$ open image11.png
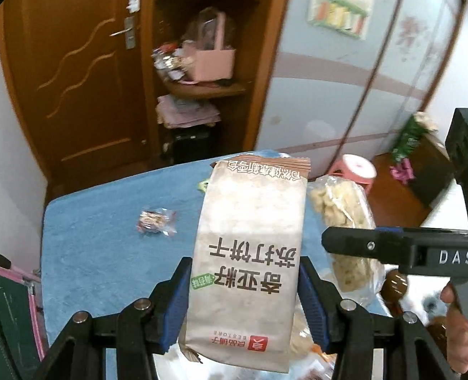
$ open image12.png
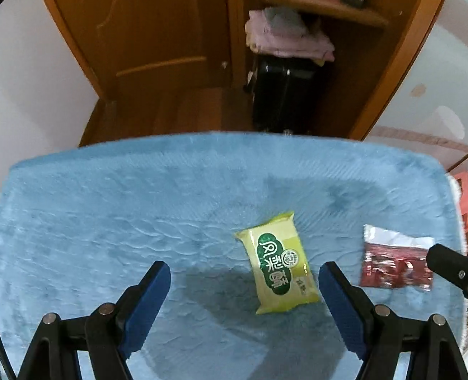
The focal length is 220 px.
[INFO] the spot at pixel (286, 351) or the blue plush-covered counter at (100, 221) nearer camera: the spot at pixel (286, 351)
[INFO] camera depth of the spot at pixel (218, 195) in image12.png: 0.18m
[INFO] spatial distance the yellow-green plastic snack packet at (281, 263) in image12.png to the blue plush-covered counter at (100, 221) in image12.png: 0.16m
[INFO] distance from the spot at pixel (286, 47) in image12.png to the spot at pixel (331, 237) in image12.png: 0.66m
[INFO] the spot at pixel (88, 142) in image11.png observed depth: 1.22m
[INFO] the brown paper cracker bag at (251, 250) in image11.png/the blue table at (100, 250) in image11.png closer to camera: the brown paper cracker bag
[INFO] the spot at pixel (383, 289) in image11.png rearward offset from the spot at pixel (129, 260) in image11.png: 0.15m
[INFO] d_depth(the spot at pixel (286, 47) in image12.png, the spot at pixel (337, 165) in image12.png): 0.41m
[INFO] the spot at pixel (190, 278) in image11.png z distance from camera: 0.10m
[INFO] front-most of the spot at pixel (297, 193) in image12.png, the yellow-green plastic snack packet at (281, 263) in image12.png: the yellow-green plastic snack packet at (281, 263) in image12.png
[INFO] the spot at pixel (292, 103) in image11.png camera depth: 0.96m
